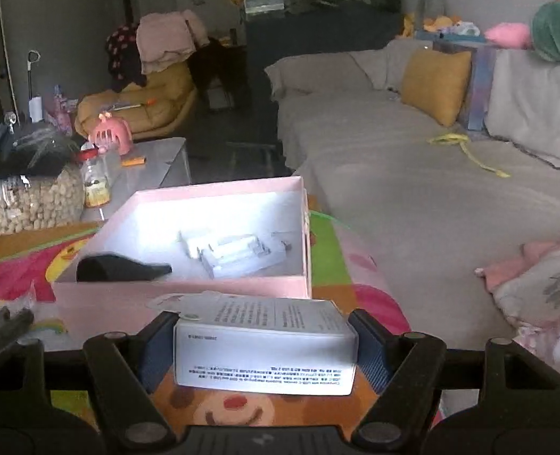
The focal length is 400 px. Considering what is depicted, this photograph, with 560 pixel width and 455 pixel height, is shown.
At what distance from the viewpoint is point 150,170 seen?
1188mm

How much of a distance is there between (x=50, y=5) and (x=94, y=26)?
0.904 metres

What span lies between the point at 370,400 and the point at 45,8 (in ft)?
13.757

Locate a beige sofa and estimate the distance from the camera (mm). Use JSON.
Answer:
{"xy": [418, 193], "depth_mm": 705}

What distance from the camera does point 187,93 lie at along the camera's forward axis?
2128 mm

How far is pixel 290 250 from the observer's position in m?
0.398

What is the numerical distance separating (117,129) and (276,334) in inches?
54.78

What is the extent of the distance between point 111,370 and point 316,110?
157.7cm

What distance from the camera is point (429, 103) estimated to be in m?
1.272

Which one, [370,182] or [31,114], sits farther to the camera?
[31,114]

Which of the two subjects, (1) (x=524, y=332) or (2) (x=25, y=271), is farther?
(2) (x=25, y=271)

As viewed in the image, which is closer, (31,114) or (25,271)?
(25,271)

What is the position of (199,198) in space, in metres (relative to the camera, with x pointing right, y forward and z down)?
(-0.088, 0.432, -0.032)

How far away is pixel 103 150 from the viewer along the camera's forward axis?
3.252 feet

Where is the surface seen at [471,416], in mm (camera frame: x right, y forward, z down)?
(33, 57, 33)

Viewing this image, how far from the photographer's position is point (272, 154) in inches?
81.51

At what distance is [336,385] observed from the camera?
122mm

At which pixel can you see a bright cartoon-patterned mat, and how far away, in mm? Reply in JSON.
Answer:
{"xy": [7, 266], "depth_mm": 434}

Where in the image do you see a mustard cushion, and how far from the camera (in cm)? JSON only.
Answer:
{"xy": [435, 85], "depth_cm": 123.0}

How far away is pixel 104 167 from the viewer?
989 mm

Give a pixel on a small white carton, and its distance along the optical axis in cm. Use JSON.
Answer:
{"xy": [264, 349], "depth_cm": 12.0}

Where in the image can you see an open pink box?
(183,286)
